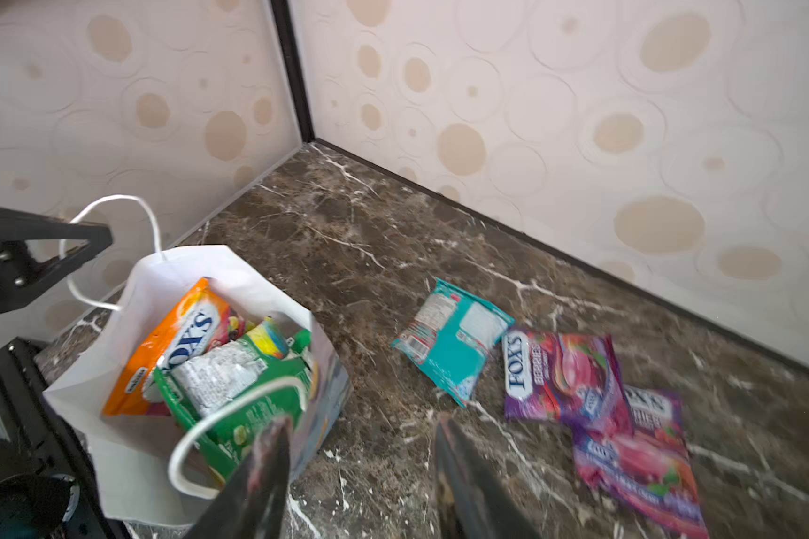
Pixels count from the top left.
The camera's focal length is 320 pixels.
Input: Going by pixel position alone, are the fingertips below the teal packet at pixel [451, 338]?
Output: Yes.
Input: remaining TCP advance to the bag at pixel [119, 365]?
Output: 15.8 centimeters.
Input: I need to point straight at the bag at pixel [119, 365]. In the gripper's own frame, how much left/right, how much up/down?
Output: Left: 22.1 centimeters, then down: 13.0 centimeters.
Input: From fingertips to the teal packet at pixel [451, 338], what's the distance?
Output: 41.0 centimeters.
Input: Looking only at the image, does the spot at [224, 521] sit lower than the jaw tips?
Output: Yes.
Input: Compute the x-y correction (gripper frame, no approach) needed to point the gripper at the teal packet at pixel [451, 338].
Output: Right: 14.1 centimeters, then down: 23.2 centimeters.
